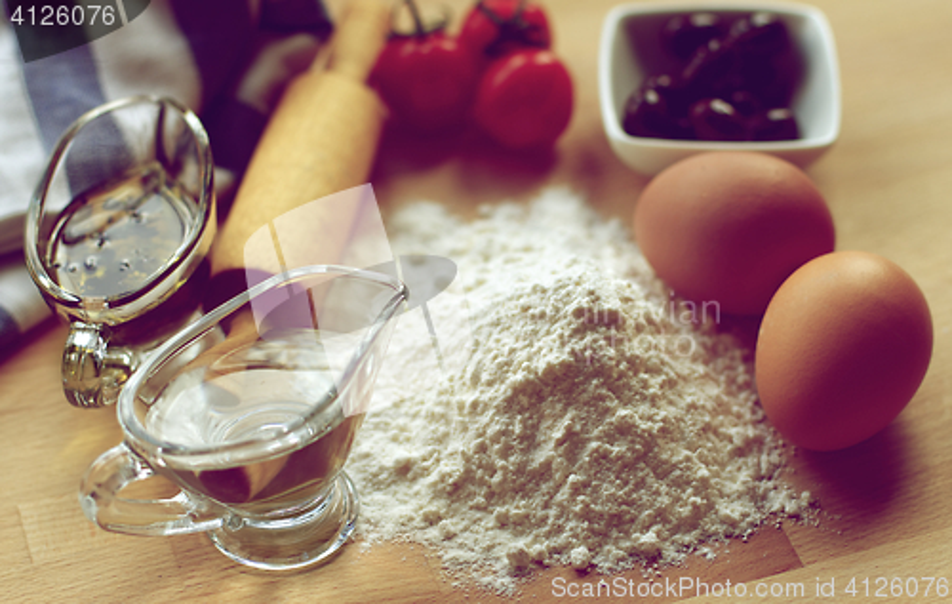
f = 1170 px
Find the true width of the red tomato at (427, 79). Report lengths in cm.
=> ~4cm.
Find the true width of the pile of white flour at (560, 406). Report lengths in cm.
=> ~12cm.
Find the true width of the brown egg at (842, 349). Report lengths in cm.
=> ~5cm.
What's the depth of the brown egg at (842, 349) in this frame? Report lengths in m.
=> ~0.32m.
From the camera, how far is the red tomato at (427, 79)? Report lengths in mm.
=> ~441mm.
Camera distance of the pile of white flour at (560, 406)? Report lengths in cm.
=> ~32cm.
